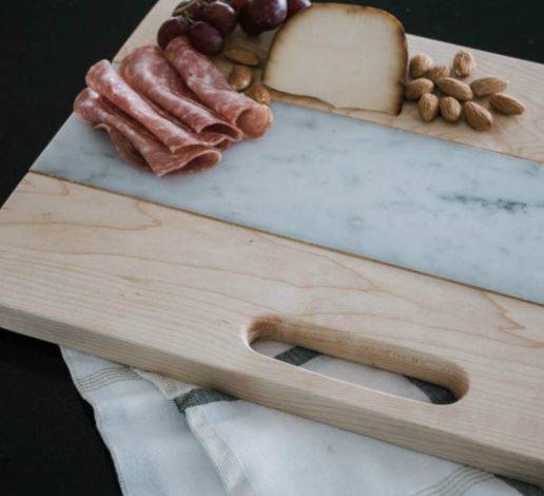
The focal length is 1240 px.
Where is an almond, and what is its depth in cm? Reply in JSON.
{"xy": [488, 86], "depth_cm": 79.7}
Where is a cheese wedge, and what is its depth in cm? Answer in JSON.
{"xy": [341, 57], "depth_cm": 79.1}
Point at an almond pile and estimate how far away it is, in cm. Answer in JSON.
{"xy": [458, 92], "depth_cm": 79.0}
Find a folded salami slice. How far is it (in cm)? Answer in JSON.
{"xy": [140, 138], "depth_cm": 74.8}
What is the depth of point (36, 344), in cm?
70.3
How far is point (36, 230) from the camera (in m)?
0.717
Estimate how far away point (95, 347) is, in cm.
68.7
